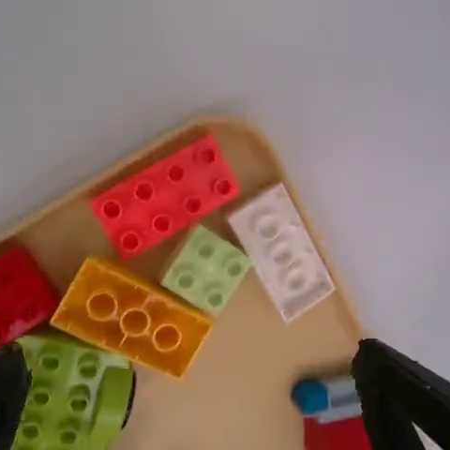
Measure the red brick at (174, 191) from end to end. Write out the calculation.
True size ≈ 6.3 cm
Edges: (105, 232), (225, 162)
Apparent size = √((225 − 105)² + (232 − 162)²) = 139 px
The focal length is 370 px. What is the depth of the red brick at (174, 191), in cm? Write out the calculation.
Depth = focal length × true size / apparent size = 370 × 6.3 / 139 = 16.8 cm
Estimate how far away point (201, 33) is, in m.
0.173
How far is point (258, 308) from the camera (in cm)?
19.7
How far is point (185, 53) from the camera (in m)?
0.172
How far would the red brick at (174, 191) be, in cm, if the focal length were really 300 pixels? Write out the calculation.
Depth = focal length × true size / apparent size = 300 × 6.3 / 139 = 13.6 cm
